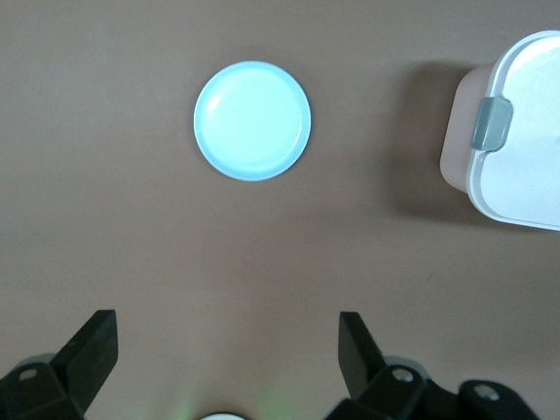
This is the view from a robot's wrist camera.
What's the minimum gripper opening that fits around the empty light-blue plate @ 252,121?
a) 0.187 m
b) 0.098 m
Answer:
a
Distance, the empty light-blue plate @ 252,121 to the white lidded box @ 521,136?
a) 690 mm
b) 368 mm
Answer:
b
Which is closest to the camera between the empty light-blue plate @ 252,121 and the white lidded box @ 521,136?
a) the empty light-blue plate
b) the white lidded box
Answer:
b
